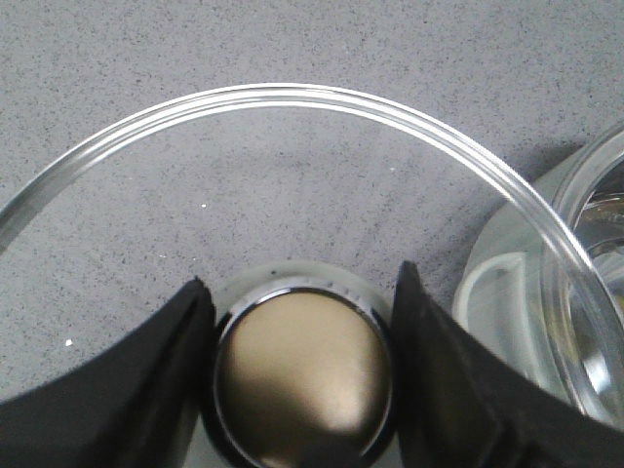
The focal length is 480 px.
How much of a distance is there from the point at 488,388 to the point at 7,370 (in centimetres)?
35.8

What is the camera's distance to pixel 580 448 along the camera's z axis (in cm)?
6.2

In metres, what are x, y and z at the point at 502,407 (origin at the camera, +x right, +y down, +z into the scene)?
(0.028, 0.029, 0.071)

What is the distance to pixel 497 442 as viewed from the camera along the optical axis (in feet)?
0.223

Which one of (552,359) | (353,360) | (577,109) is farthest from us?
(577,109)

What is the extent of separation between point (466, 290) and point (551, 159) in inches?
8.77

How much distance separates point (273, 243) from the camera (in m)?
0.371

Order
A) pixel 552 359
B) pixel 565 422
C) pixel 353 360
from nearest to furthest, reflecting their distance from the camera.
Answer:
pixel 565 422, pixel 353 360, pixel 552 359

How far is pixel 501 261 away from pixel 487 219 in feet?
0.479

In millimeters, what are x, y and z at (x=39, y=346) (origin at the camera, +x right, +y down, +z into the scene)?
(-192, 94, 338)

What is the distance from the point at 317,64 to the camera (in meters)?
0.435

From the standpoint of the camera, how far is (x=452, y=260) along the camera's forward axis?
14.53 inches

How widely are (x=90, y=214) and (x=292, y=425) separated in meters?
0.328

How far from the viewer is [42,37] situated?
17.18 inches

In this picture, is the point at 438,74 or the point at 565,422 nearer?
the point at 565,422

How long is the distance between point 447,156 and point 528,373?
214 mm

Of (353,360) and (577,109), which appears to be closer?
(353,360)

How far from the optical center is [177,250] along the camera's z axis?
1.204 ft

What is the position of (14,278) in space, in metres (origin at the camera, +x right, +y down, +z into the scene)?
(-0.220, 0.049, 0.355)

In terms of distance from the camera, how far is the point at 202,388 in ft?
0.348

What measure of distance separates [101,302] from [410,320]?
301mm

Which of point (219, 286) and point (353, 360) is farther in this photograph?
point (219, 286)

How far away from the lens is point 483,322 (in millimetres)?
242
